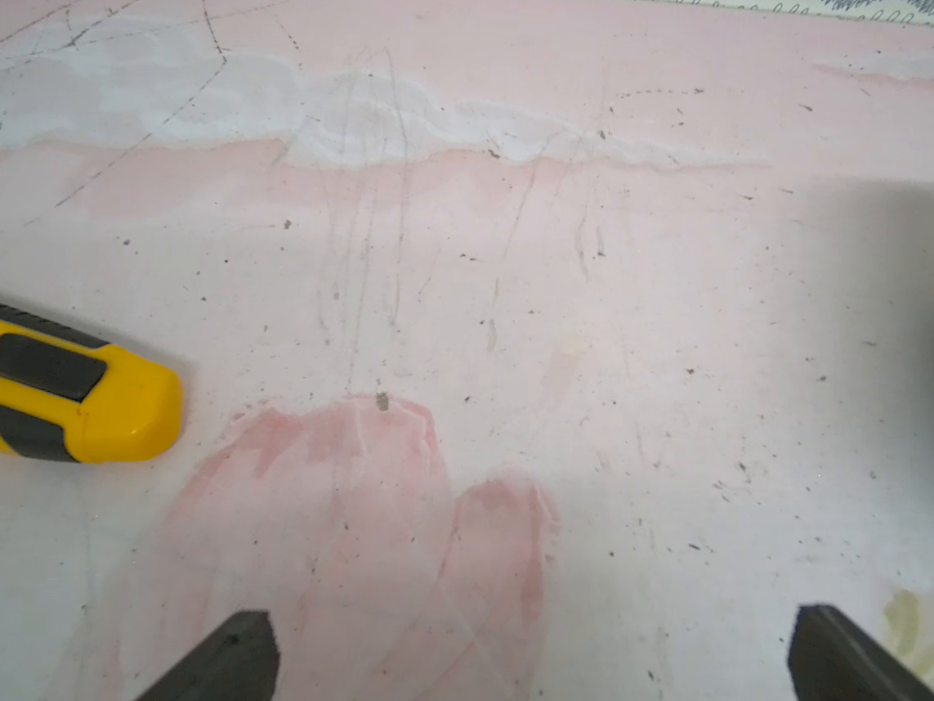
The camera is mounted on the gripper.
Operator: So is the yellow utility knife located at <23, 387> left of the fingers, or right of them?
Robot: The answer is left.
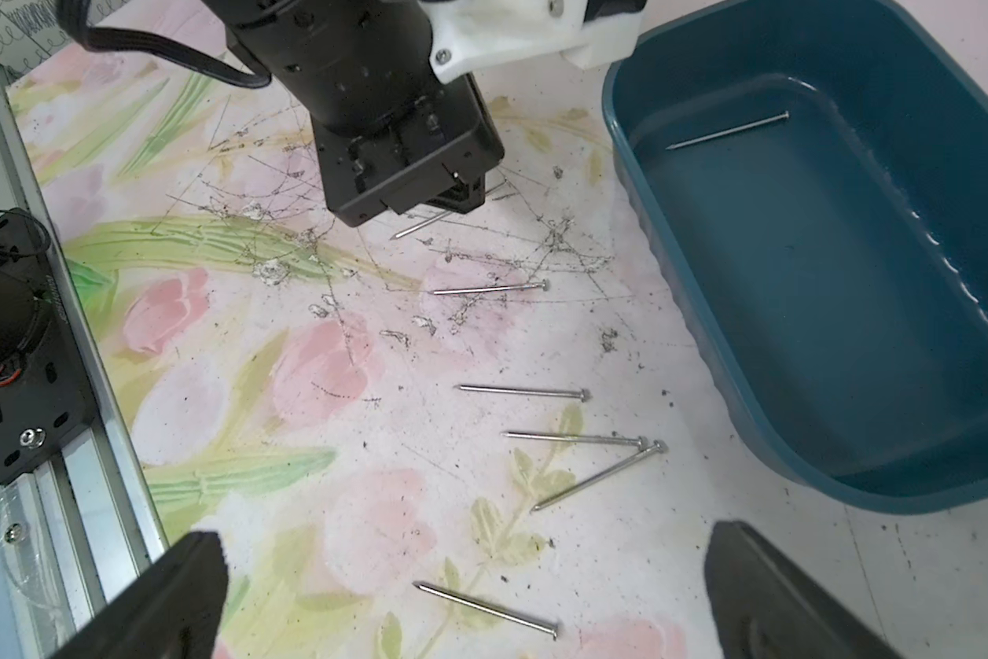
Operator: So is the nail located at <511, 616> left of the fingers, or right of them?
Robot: The answer is right.
